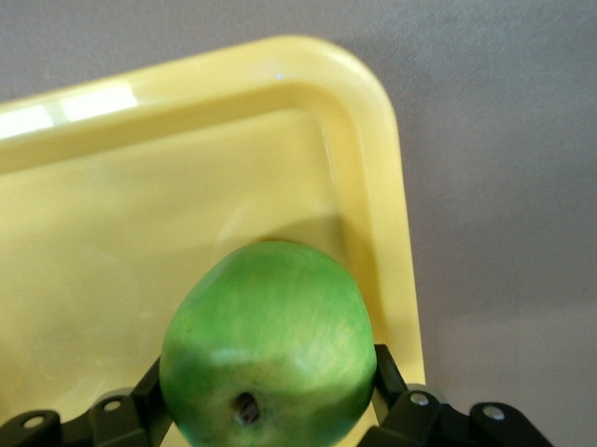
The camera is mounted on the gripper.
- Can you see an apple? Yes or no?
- Yes.
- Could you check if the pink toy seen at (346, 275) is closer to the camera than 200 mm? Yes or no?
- Not in view.
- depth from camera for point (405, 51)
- 143 mm.
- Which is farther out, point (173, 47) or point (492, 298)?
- Point (492, 298).
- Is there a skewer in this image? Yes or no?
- No.
